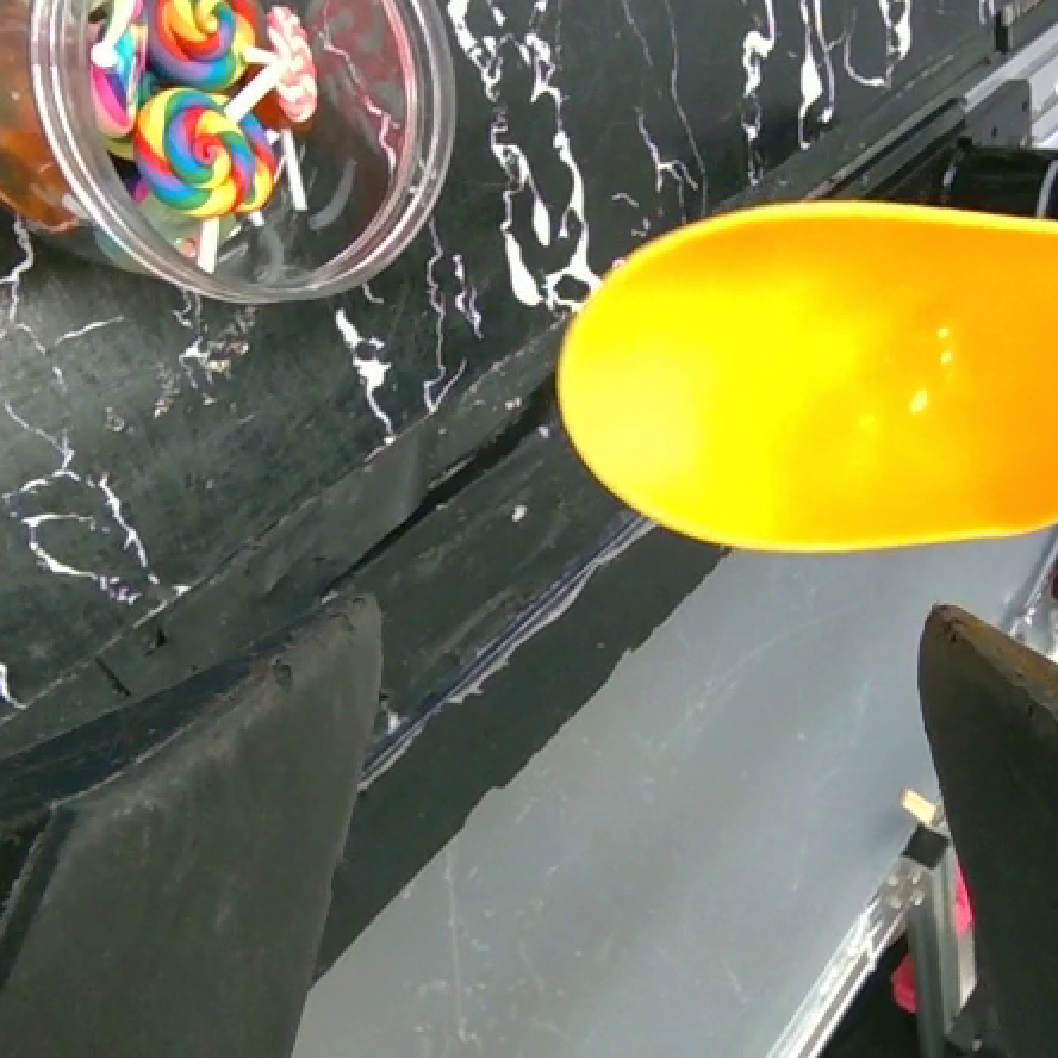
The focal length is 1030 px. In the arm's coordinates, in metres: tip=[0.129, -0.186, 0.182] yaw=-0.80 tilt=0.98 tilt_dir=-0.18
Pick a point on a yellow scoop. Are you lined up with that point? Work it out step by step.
Yellow scoop: pixel (866, 377)
Spot straight below the gripper: (111, 406)
Offset right in the image ≈ 0.074 m
Offset up in the image ≈ 0.020 m
Image right, in the arm's axes = (cos(yaw), sin(yaw)) = (cos(-0.80), sin(-0.80)) = (0.697, -0.717)
Image up, in the arm's axes = (-sin(yaw), cos(yaw)) = (0.717, 0.697)
Move = offset right × image right + offset up × image up = 0.074 × (0.697, -0.717) + 0.020 × (0.717, 0.697) = (0.066, -0.039) m
Target = tip + move = (0.129, -0.186) + (0.066, -0.039) = (0.195, -0.225) m
Length of the move = √(0.066² + (-0.039)²) = 0.077 m
Lined up (within 0.02 m)? 0.077 ≥ 0.02, so no
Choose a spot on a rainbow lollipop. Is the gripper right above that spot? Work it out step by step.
Rainbow lollipop: pixel (206, 10)
Spot straight below the gripper: (111, 406)
Offset right in the image ≈ 0.021 m
Offset up in the image ≈ 0.087 m
Image right, in the arm's axes = (cos(yaw), sin(yaw)) = (cos(-0.80), sin(-0.80)) = (0.697, -0.717)
Image up, in the arm's axes = (-sin(yaw), cos(yaw)) = (0.717, 0.697)
Move = offset right × image right + offset up × image up = 0.021 × (0.697, -0.717) + 0.087 × (0.717, 0.697) = (0.077, 0.046) m
Target = tip + move = (0.129, -0.186) + (0.077, 0.046) = (0.206, -0.140) m
Length of the move = √(0.077² + 0.046²) = 0.090 m
Lined up (within 0.02 m)? 0.090 ≥ 0.02, so no
